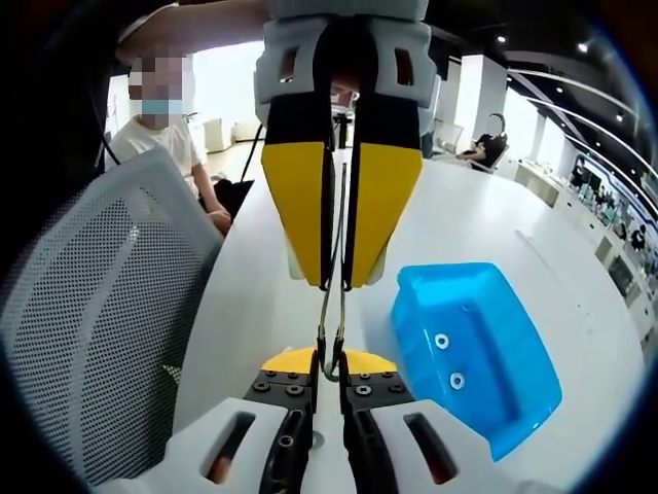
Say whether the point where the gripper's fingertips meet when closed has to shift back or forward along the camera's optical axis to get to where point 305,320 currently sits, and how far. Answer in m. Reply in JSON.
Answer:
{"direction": "forward", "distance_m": 0.063}

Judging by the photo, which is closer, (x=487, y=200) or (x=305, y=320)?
(x=305, y=320)

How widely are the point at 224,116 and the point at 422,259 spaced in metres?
4.33

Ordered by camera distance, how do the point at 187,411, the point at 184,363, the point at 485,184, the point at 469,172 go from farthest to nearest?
the point at 469,172
the point at 485,184
the point at 184,363
the point at 187,411

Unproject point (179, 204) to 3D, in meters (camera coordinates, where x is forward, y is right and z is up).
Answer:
(0.212, -0.185, 0.057)

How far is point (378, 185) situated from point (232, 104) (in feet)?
15.08

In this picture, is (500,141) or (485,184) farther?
(500,141)

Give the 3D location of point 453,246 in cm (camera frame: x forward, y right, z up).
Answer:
(29.2, 18.2, 0.8)

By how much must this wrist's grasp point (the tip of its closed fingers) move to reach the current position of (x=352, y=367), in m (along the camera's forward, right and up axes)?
(-0.041, 0.004, 0.011)

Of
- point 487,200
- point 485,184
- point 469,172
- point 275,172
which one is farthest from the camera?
point 469,172

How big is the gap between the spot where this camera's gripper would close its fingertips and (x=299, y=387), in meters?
0.06

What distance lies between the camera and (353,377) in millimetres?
78

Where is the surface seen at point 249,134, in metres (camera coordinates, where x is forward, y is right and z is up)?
(3.696, -1.673, 2.356)

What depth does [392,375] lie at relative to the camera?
0.08 meters

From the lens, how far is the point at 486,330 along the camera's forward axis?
17.4 centimetres

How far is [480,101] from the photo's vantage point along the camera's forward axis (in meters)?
2.38

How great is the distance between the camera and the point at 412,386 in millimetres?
138

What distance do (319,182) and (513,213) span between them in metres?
0.62

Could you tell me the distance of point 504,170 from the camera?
85.05 inches

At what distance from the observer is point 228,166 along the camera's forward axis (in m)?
2.65

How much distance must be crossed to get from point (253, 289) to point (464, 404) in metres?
0.23

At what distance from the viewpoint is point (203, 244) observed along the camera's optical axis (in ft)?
0.81

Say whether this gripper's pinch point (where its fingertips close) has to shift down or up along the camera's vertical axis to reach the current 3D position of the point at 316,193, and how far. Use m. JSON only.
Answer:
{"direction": "up", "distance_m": 0.079}

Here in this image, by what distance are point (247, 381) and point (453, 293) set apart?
20.6cm

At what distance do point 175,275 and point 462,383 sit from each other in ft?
0.99

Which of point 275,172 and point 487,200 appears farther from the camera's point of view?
point 487,200

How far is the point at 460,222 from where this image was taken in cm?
35.0
